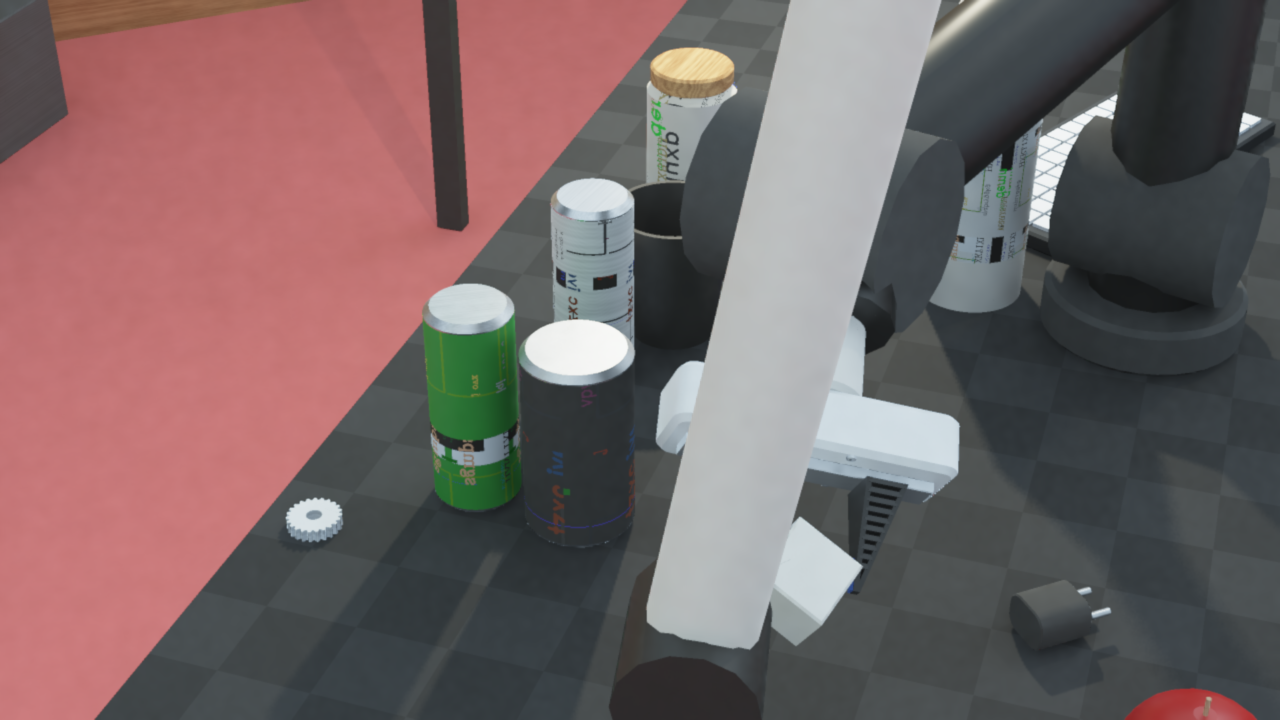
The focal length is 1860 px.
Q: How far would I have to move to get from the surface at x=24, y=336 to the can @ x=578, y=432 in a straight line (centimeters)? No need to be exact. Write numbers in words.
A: Two hundred twenty-four centimetres
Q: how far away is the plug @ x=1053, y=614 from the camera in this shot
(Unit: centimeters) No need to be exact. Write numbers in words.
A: One hundred one centimetres
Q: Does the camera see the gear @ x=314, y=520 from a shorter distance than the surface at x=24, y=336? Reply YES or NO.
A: YES
